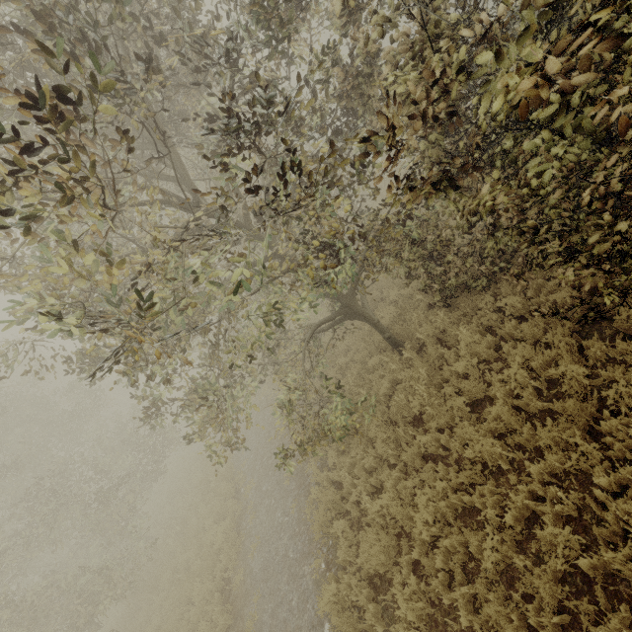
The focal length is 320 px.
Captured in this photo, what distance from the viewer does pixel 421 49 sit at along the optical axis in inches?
135

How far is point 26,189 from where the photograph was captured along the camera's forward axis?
2092 millimetres

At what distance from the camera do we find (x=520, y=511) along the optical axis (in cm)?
462

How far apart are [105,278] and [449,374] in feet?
22.1

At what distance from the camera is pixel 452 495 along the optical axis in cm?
552

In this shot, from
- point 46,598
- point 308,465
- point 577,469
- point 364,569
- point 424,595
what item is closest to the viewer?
point 577,469

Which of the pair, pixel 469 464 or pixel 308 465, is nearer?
pixel 469 464

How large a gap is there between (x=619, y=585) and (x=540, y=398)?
2.54m

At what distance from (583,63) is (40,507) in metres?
19.0

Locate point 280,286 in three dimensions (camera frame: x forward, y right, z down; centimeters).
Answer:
(566, -63, -52)

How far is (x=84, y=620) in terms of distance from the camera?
10719 millimetres

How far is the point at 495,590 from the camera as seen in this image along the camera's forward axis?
4.41 metres

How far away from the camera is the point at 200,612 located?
383 inches

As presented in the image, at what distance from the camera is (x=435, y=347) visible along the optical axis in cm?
786

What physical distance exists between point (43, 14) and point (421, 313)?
8.34 metres

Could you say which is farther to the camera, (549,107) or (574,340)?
(574,340)

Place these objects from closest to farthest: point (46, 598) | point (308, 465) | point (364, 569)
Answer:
1. point (364, 569)
2. point (308, 465)
3. point (46, 598)

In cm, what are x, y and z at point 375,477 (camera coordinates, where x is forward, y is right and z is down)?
(723, 137, 370)

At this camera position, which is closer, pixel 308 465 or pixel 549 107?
pixel 549 107

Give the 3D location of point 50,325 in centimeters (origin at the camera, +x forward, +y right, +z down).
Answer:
(219, -184, 6)

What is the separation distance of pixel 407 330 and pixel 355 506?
4772 mm

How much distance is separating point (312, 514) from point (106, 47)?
983 centimetres

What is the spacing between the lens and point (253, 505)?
36.5 ft
